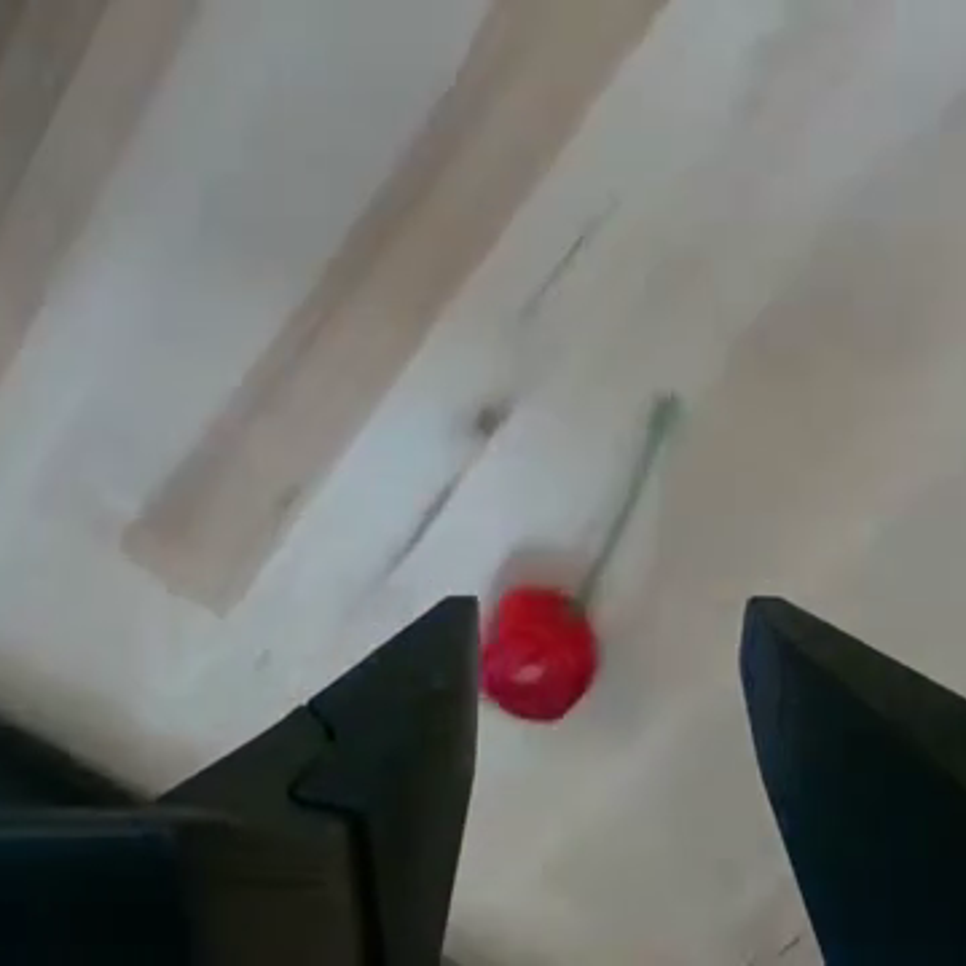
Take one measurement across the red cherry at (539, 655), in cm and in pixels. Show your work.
Real size ≈ 2.4 cm
Endpoints: (524, 718), (556, 588)
Apparent size = sqrt((556 - 524)^2 + (718 - 588)^2) = 134 px
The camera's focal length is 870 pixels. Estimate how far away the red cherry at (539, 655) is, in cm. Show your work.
Distance from the camera = focal length * real size / apparent size = 870 * 2.4 / 134 = 15.6 cm
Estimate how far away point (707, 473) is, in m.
0.158
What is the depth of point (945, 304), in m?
0.148
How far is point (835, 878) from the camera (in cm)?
8.1
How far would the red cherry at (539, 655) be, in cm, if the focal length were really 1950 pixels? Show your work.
Distance from the camera = focal length * real size / apparent size = 1950 * 2.4 / 134 = 34.9 cm
